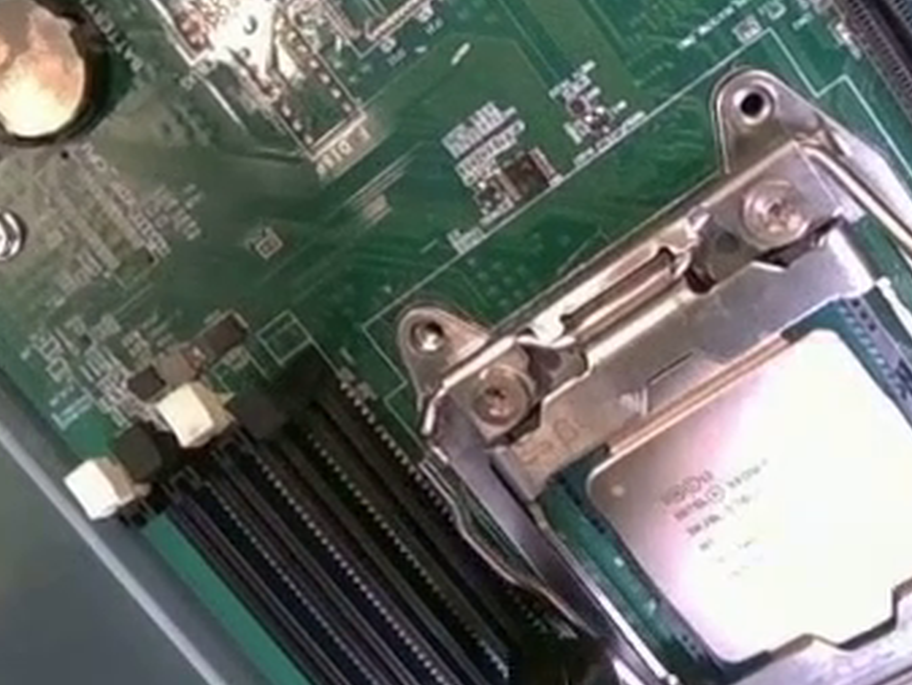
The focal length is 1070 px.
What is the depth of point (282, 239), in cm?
15.9
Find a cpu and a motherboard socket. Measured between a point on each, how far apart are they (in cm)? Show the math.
Cpu: pixel (807, 494), depth ≈ 14.9 cm
Motherboard socket: pixel (510, 393), depth ≈ 15.4 cm
Offset in the image plane ≈ 4.4 cm
Depth offset = 15.4 - 14.9 = 0.5 cm
Distance = √(offset in the image plane² + depth offset²) = √(4.4² + 0.5²) = 4.4 cm
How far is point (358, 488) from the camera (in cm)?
16.7
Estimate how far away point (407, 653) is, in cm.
17.4
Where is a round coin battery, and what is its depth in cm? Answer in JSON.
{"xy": [25, 66], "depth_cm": 15.2}
